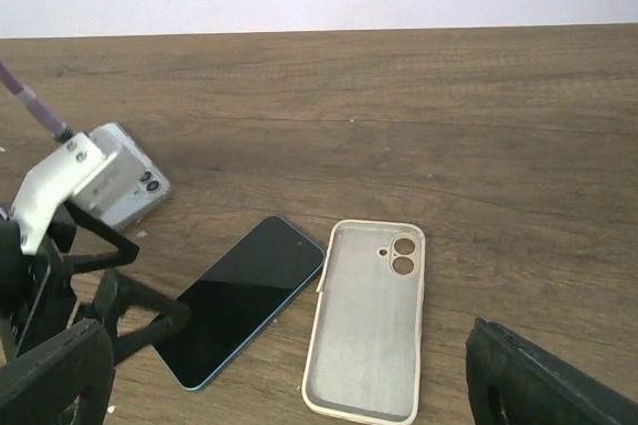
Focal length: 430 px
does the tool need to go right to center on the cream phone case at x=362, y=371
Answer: Yes.
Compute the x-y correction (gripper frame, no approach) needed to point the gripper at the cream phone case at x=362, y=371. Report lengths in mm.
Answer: Right: 52 millimetres, then down: 167 millimetres.
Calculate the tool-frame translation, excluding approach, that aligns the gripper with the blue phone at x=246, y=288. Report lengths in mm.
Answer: Left: 33 millimetres, then down: 146 millimetres.
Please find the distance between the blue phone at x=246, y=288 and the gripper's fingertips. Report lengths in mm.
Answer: 258 millimetres.
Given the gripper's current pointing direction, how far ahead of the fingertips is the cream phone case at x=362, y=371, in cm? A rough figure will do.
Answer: 15 centimetres.
